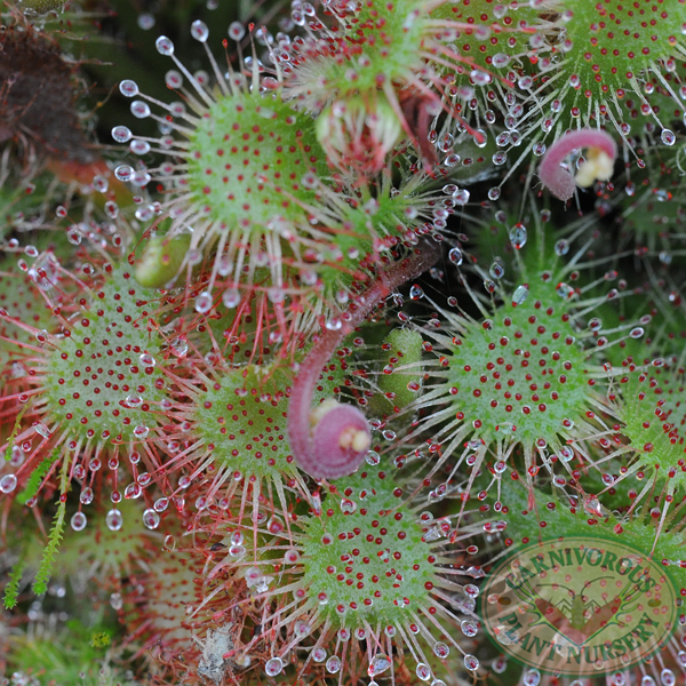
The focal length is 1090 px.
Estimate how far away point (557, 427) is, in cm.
6.2
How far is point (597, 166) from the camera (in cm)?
5.5
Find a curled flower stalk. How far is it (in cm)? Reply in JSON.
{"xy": [334, 420], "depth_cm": 5.5}
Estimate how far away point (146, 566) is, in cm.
7.1
